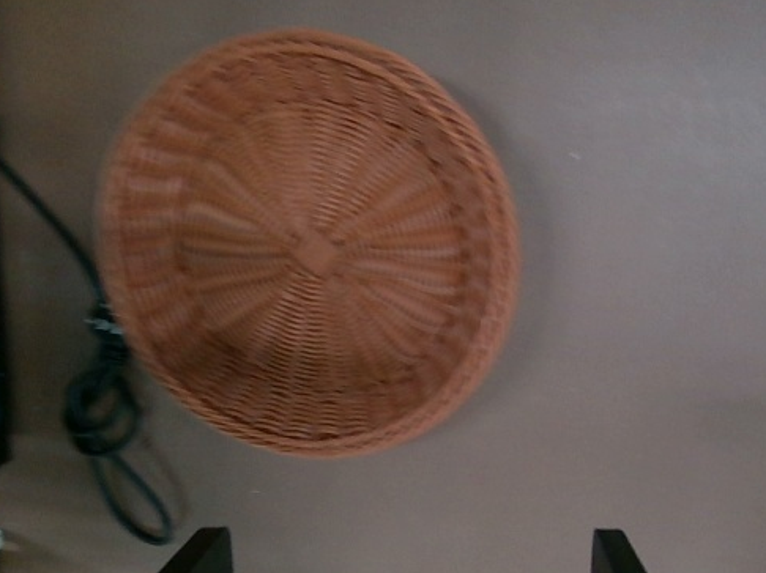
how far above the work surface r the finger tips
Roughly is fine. The fingertips are 13 in off the work surface.
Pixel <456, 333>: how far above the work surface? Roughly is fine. Measured up from the work surface, pixel <456, 333> is at 1 in.
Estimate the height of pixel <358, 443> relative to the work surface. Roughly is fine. Pixel <358, 443> is 2 in above the work surface.
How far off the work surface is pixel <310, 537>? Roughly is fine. Pixel <310, 537> is 0 in above the work surface.
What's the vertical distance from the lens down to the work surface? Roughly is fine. The camera is 18 in above the work surface.
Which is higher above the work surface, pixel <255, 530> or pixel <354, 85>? Of pixel <255, 530> and pixel <354, 85>, pixel <354, 85> is higher.
